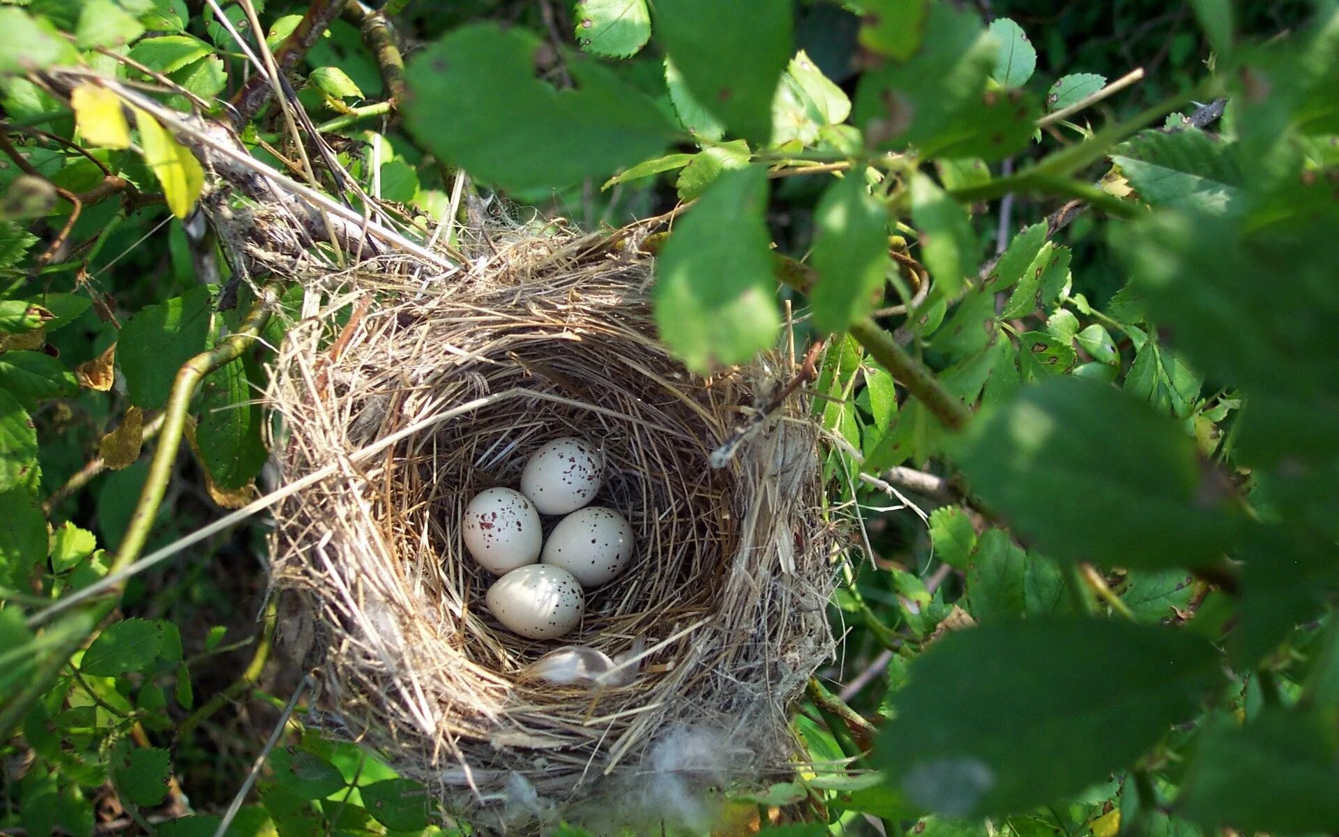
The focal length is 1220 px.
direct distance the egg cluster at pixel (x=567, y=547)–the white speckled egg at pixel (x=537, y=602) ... 0.7 inches
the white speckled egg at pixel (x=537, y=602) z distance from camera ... 9.7 inches
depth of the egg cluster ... 10.3 inches
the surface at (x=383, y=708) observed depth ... 7.8 inches
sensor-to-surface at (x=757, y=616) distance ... 8.2 inches
